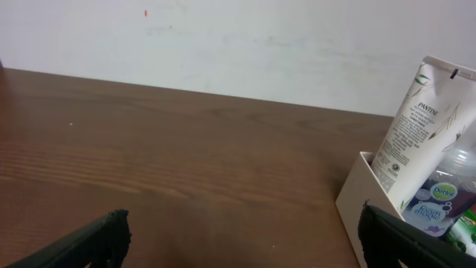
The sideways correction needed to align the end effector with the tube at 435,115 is 178 mm to the right.
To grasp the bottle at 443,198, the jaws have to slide right.
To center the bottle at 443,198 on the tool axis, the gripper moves 226 mm to the right and 108 mm down.
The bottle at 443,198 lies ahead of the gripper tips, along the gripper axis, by 137 mm.
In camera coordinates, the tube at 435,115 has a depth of 218 mm.
